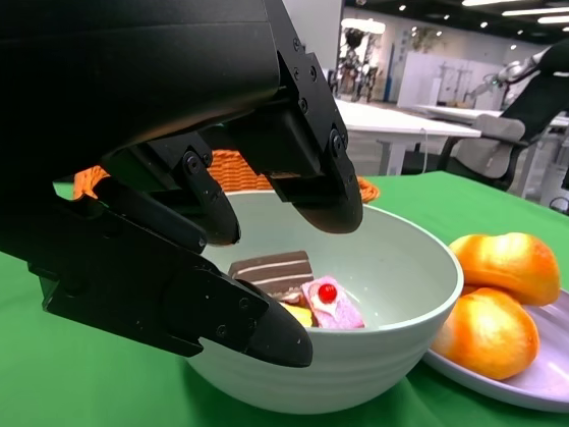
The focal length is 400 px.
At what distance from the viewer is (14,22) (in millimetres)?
60

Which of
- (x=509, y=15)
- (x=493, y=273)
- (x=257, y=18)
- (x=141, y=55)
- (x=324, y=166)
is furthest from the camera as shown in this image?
(x=509, y=15)

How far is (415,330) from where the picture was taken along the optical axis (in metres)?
0.20

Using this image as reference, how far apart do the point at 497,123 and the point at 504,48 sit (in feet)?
14.88

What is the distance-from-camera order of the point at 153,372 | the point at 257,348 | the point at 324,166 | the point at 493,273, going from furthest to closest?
the point at 493,273 → the point at 153,372 → the point at 324,166 → the point at 257,348

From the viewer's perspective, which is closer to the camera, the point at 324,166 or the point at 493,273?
the point at 324,166

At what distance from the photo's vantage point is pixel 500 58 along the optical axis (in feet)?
17.87

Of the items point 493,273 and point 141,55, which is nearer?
point 141,55

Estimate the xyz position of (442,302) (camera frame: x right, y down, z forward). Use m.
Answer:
(0.111, 0.062, 0.279)

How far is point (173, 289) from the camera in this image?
0.11 metres

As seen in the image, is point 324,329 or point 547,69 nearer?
point 324,329

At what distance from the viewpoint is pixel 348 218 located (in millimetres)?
175

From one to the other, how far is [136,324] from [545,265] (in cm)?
32.3

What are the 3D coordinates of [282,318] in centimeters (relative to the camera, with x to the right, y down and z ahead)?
(-0.1, 3.6, 13.8)

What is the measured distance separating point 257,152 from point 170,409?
179 millimetres

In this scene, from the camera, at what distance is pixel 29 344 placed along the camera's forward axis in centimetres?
27.7

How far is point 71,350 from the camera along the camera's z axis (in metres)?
0.28

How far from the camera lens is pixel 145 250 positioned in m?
0.10

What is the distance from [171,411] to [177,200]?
13.9cm

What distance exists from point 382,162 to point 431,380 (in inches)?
44.34

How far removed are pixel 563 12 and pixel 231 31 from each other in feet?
21.61

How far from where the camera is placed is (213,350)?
0.670 ft

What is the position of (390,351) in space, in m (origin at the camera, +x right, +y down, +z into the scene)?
(0.051, 0.067, 0.194)
